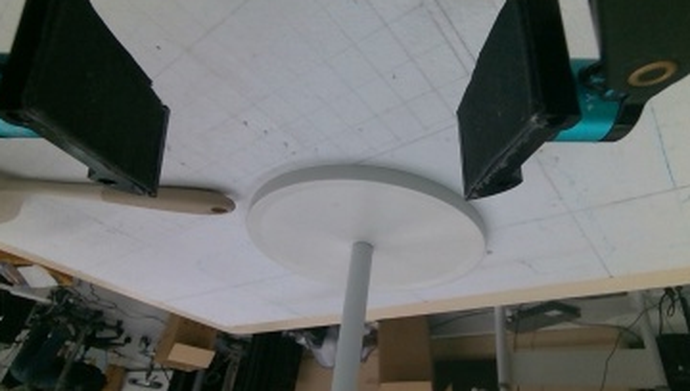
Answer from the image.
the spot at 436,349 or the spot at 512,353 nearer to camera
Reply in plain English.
The spot at 512,353, I think.
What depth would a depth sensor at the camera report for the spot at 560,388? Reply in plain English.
It's about 2.05 m away.
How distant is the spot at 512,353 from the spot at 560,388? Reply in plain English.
approx 0.39 m
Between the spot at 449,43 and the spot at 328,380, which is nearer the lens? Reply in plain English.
Looks like the spot at 449,43.
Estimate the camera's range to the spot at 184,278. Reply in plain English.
The spot at 184,278 sits about 0.54 m away.
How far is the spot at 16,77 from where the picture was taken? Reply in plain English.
0.07 m or so.
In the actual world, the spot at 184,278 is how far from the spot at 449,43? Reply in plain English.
Looks like 0.47 m.
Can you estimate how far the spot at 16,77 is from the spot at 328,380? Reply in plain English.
About 3.39 m, straight-line.
